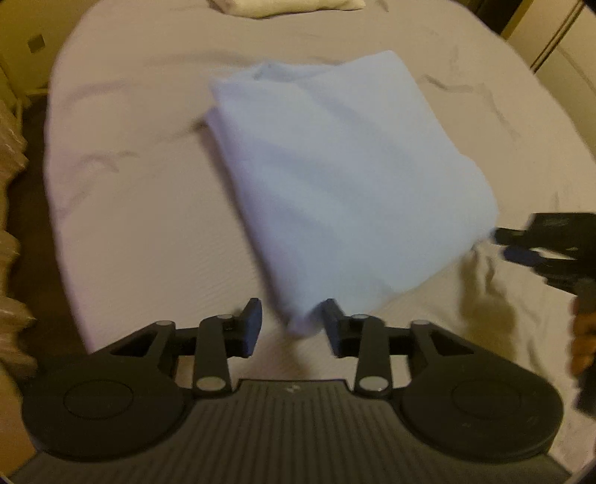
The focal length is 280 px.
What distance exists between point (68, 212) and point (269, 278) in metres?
0.214

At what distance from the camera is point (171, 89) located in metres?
0.278

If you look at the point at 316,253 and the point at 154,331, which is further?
the point at 316,253

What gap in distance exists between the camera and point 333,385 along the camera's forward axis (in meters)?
0.063

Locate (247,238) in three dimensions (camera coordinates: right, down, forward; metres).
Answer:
(-0.041, -0.003, 0.227)

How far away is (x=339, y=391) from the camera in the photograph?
0.197 feet

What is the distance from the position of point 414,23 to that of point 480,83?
21.1cm

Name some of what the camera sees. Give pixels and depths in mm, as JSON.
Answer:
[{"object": "beige bedspread", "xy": [141, 208], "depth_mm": 222}, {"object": "cream cloth", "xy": [287, 5], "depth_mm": 378}]

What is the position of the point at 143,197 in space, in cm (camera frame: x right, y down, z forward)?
(-14.0, -4.0, 22.6)

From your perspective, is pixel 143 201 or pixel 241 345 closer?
pixel 241 345

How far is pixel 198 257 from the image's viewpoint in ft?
0.704

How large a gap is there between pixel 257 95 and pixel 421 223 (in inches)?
7.19

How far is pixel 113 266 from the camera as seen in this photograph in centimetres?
20.1

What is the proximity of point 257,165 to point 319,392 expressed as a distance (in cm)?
17.9

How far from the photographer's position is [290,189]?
208mm

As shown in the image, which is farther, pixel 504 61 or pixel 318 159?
pixel 504 61

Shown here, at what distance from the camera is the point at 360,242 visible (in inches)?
8.17

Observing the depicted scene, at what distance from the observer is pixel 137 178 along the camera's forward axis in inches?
9.12
